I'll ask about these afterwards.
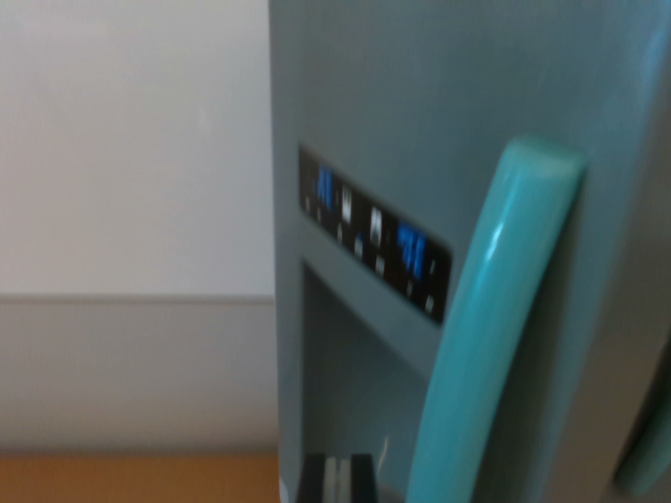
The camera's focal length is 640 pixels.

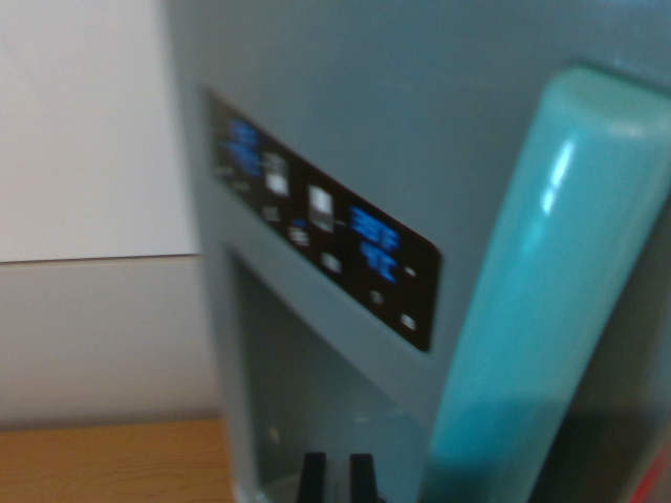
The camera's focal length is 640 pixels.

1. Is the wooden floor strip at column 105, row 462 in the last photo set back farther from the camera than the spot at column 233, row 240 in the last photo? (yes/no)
yes
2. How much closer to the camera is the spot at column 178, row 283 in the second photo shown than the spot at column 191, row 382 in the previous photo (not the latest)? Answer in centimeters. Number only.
9.8
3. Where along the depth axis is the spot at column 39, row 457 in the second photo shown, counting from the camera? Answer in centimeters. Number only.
56.7
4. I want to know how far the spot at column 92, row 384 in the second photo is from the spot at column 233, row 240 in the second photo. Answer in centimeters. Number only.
43.2
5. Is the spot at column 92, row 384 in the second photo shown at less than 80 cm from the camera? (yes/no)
yes
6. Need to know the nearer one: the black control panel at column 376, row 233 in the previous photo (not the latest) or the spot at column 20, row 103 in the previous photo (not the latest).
black control panel at column 376, row 233 in the previous photo (not the latest)
